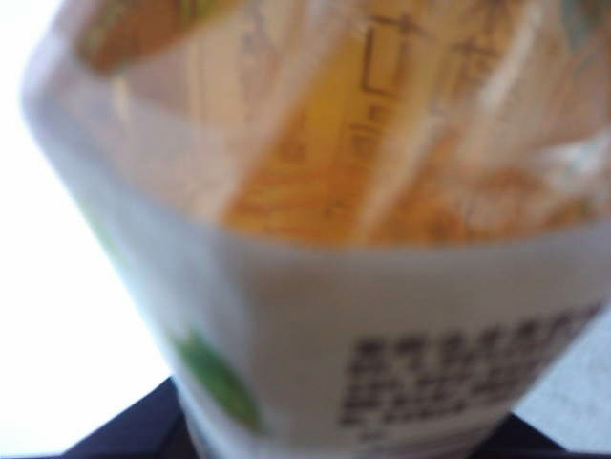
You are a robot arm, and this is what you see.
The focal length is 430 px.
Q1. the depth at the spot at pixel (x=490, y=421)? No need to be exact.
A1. around 78 mm

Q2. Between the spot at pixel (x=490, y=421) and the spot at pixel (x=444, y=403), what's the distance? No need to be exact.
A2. around 8 mm

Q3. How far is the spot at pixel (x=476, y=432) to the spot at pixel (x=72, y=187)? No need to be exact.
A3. around 420 mm

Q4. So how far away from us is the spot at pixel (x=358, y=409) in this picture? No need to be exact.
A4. around 101 mm

